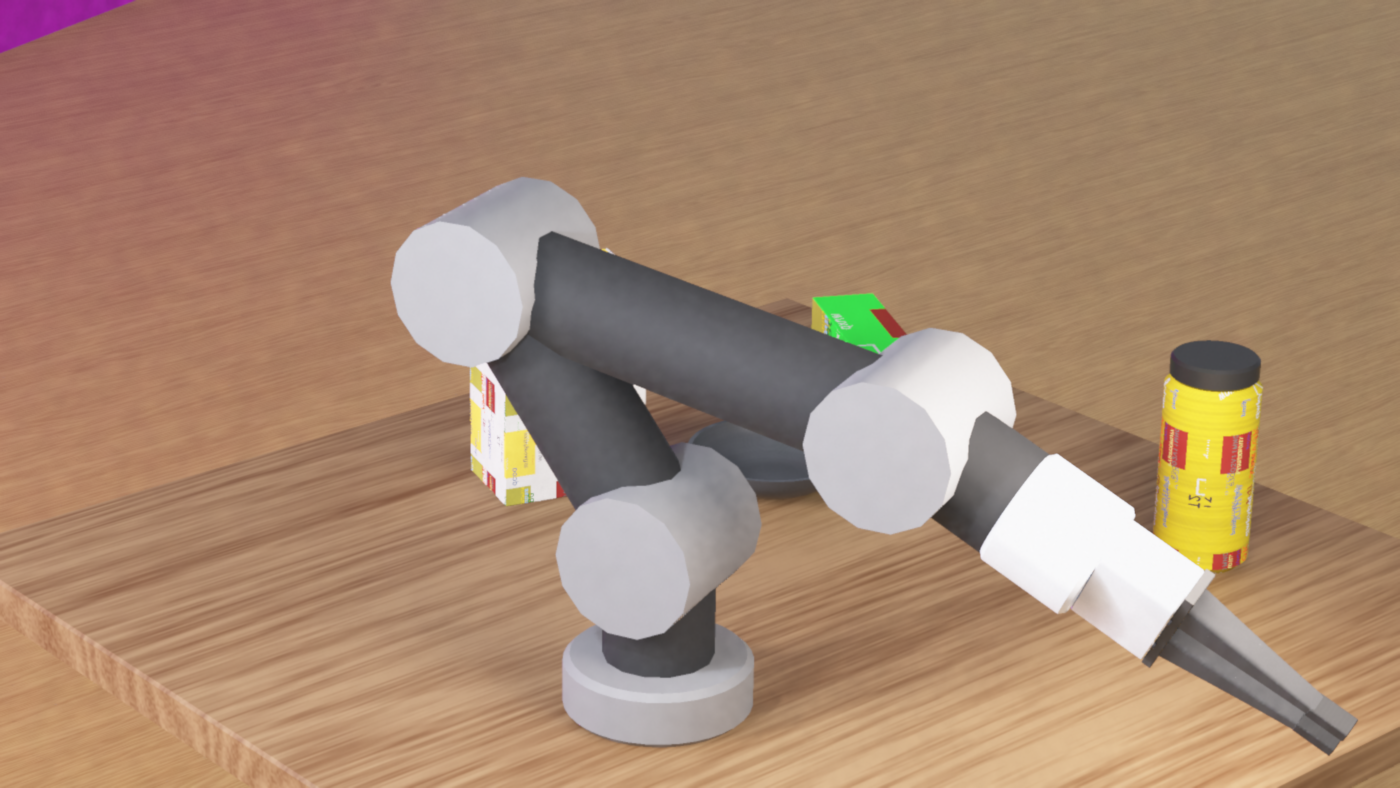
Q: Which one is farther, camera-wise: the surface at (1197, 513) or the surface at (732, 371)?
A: surface at (1197, 513)
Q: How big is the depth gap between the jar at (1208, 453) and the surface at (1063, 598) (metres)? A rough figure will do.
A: 0.3
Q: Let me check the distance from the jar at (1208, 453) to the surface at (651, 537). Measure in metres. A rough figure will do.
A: 0.4
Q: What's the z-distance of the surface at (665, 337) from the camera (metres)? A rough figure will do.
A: 1.7
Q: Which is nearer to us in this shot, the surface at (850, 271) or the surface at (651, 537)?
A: surface at (651, 537)
